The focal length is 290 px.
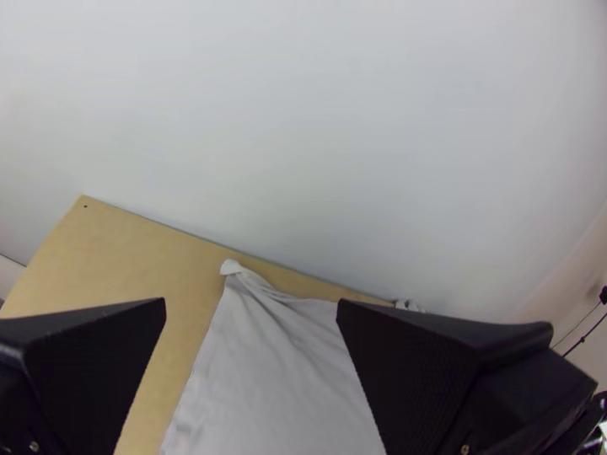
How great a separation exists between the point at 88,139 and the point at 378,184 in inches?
20.03

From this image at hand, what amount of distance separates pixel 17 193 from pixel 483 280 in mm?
1239

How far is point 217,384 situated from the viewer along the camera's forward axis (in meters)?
0.337

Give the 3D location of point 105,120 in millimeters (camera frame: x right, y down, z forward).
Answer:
(-304, -174, 361)

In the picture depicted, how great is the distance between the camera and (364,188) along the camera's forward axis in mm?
511

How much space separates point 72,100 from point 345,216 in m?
0.526

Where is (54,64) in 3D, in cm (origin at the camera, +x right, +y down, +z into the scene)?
(-37.3, -26.7, 27.4)

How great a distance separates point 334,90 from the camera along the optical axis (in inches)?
15.56

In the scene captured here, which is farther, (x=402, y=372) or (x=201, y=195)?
(x=201, y=195)

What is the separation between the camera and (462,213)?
577mm

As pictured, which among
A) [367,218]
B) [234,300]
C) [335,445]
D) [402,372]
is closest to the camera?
[402,372]

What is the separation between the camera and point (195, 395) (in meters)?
0.310

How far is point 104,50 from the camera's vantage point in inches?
11.42

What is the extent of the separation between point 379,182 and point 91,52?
0.523m

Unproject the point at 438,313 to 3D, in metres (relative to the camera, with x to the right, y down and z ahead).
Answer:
(0.438, 0.263, 0.827)

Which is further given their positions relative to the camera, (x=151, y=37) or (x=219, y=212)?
(x=219, y=212)

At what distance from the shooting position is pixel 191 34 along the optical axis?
0.312 metres

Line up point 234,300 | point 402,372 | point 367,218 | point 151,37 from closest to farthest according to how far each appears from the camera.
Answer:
point 402,372, point 151,37, point 234,300, point 367,218

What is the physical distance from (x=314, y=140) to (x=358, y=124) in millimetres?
75

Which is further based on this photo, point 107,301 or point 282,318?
point 282,318

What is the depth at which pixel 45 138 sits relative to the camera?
1.134ft

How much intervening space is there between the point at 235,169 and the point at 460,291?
2.389ft

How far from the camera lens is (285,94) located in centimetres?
39.0
